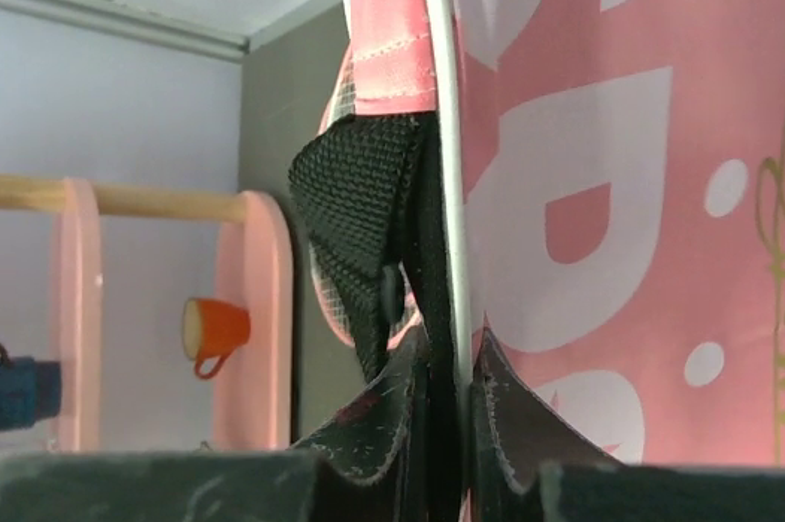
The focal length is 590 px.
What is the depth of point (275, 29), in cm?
66.0
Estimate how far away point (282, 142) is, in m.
0.633
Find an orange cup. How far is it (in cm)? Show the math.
Location: (217, 327)
Edge pixels: (216, 300), (216, 373)
Span in the image = 373 - 300 = 73 px
True span: about 7.9 cm
Depth = focal length * true span / span in the image = 590 * 7.9 / 73 = 63.8 cm
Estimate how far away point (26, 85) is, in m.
0.628
